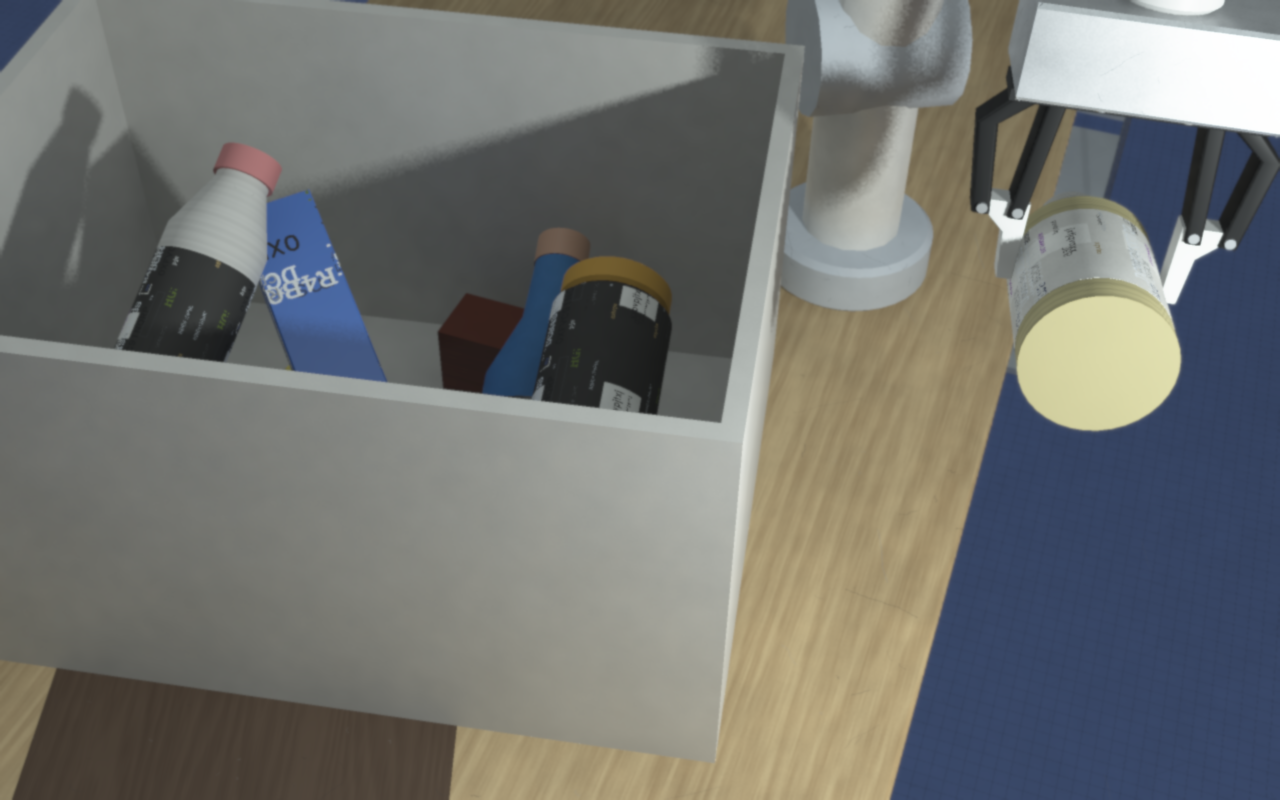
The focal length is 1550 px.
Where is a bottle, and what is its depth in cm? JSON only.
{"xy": [1090, 315], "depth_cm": 61.0}
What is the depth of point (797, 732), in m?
0.77
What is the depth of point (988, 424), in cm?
92.9
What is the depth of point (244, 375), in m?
0.62
